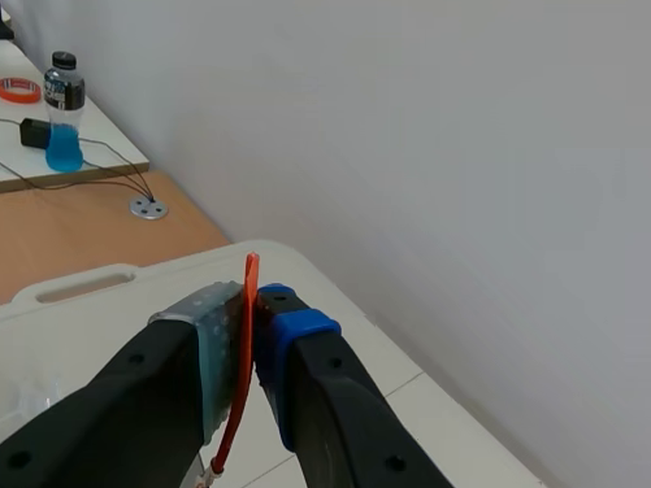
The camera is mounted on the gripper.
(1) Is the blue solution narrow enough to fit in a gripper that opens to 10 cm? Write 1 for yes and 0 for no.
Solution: 1
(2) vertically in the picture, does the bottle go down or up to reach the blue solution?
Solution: down
